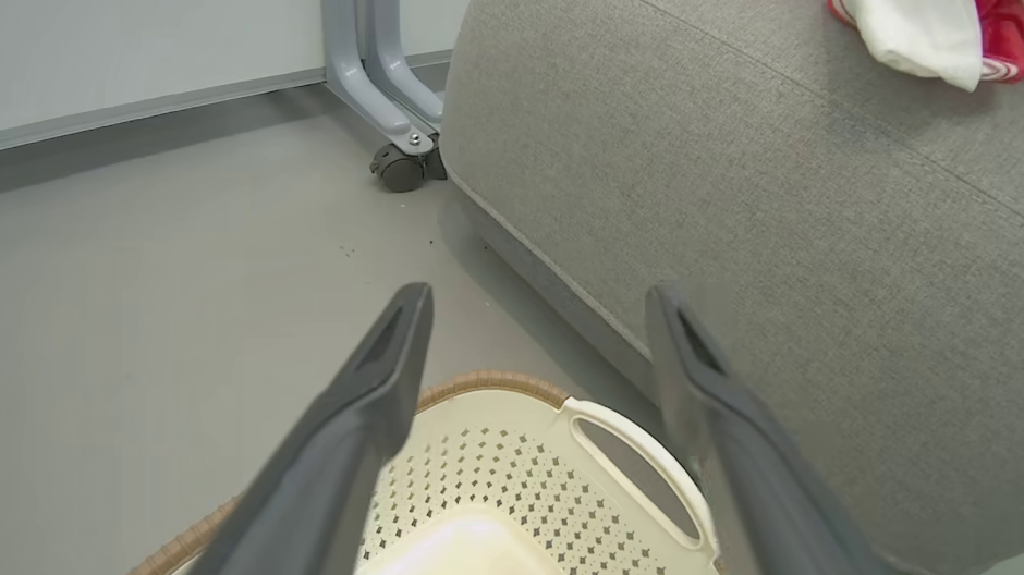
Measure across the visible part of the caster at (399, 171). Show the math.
Physical span ≈ 6.5 cm
Edges: (374, 159), (423, 183)
Span in pixels = √((423 − 374)² + (183 − 159)²) = 55 px
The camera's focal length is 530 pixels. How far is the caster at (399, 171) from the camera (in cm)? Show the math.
Depth = focal length × physical span ÷ span in pixels = 530 × 6.5 ÷ 55 = 62.6 cm
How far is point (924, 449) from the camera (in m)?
0.281
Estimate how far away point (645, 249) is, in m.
0.371
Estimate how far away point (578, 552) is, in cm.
36.6
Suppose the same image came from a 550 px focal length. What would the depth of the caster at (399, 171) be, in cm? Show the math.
Depth = focal length × physical span ÷ span in pixels = 550 × 6.5 ÷ 55 = 65.0 cm
